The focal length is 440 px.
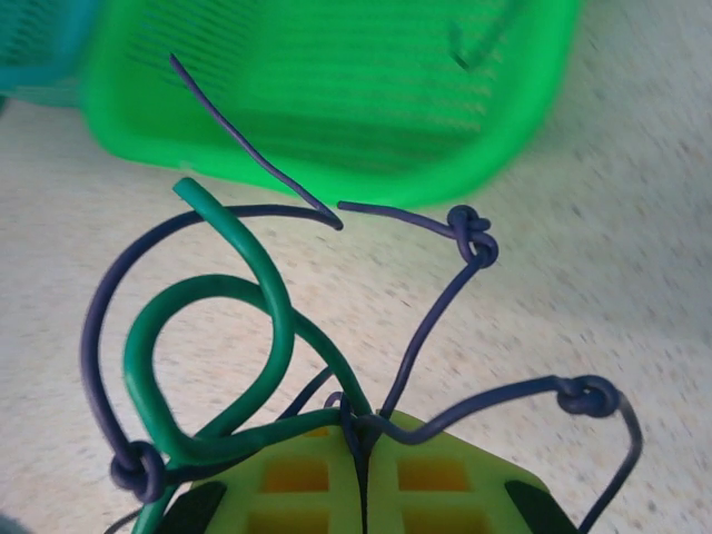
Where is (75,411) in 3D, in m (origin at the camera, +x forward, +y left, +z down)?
(0.337, 0.221, 0.109)

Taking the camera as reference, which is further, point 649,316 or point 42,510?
point 42,510

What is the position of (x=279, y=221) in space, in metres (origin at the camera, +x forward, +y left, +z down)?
(0.300, 0.053, -0.034)

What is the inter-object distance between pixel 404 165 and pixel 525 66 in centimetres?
11.6

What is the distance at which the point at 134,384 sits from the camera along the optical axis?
0.198ft

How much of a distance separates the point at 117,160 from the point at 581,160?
364 millimetres

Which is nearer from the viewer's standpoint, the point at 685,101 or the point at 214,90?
the point at 685,101

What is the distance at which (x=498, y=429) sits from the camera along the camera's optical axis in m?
0.221

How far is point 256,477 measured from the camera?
65 millimetres

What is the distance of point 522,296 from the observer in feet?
0.756

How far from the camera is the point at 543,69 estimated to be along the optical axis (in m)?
0.151

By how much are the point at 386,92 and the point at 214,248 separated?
16.2 centimetres

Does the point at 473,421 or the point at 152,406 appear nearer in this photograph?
the point at 152,406

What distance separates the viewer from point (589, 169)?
23.0 cm

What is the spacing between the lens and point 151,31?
0.271 m

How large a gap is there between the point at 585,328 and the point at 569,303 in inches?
0.58

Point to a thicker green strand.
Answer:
[213,323]

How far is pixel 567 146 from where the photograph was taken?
0.237 meters
